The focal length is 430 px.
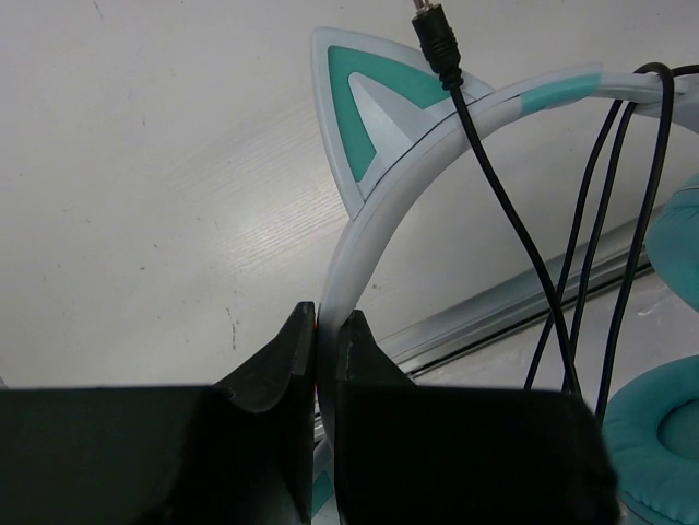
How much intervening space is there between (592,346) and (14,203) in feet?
1.782

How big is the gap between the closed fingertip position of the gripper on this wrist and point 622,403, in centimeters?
11.6

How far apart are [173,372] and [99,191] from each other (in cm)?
18.4

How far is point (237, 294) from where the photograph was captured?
0.393 m

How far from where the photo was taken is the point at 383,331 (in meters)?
0.377

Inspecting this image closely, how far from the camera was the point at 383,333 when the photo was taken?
0.378 metres

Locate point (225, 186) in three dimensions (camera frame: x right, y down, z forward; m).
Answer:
(-0.109, -0.071, 0.378)

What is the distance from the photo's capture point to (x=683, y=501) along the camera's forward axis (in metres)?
0.139

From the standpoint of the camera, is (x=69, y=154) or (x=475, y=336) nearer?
(x=475, y=336)

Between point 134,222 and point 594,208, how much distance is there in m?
0.398

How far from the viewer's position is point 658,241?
0.507ft

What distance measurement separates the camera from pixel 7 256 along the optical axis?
0.424 metres

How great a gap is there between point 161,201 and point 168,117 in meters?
0.075

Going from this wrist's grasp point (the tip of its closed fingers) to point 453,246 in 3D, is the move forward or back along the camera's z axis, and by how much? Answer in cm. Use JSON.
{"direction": "forward", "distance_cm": 20.7}

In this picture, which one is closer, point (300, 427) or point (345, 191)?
point (300, 427)

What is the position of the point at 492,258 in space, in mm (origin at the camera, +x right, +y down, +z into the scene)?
(117, -6, 353)

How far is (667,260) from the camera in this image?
0.510 feet

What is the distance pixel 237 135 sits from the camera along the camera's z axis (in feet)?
1.212

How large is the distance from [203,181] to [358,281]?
30.2 cm

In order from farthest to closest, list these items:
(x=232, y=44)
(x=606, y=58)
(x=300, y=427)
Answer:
(x=232, y=44) > (x=606, y=58) > (x=300, y=427)

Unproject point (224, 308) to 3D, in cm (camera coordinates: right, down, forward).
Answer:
(-11.6, 3.9, 39.7)

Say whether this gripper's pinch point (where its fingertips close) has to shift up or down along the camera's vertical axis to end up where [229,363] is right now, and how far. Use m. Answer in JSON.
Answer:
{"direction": "down", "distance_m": 0.075}

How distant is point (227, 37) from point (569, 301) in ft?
1.172

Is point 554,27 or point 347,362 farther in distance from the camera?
point 554,27

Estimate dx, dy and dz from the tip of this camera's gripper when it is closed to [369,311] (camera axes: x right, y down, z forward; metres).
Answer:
(0.024, 0.022, 0.227)

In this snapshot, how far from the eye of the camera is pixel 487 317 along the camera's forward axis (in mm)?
361

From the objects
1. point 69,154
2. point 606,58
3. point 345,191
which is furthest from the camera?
point 69,154
